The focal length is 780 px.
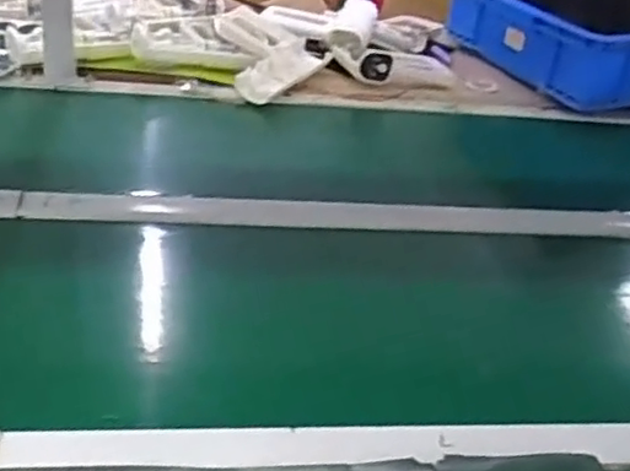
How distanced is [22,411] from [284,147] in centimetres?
54.6

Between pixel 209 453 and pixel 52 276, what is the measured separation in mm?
386

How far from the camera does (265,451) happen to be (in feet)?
1.837

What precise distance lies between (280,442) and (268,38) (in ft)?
2.653

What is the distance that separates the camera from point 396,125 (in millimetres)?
1252

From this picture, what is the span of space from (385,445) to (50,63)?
29.90 inches

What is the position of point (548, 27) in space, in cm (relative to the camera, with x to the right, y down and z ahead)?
(36.1, -32.4, 123.6)

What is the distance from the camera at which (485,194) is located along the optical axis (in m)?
1.382

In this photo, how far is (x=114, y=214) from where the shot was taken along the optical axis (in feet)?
2.677

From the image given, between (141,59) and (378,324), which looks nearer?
(378,324)

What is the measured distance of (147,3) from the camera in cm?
132.9

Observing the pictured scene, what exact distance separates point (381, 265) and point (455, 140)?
0.503m

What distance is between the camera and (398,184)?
1.312m

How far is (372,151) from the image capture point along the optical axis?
1266mm

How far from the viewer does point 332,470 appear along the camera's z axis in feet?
1.809

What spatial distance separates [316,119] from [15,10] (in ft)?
1.777

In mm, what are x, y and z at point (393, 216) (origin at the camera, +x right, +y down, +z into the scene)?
(88, -22, 889)

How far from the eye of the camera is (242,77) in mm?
1153

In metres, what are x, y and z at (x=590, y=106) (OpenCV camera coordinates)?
(0.433, -0.205, 1.260)
